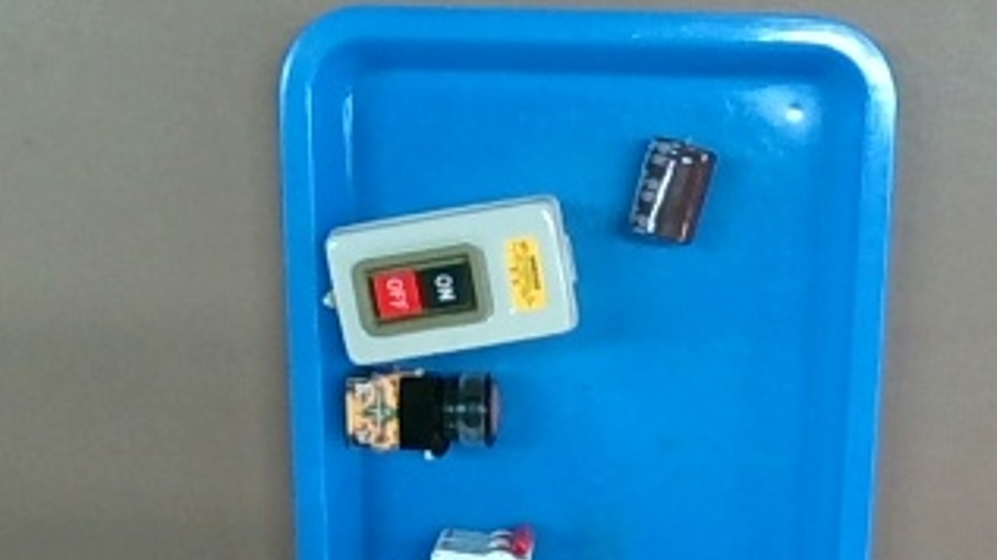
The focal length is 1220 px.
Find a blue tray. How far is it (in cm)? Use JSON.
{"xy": [680, 457], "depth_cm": 58.4}
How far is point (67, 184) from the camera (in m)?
0.55
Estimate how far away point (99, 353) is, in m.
0.56
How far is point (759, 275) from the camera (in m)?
0.56
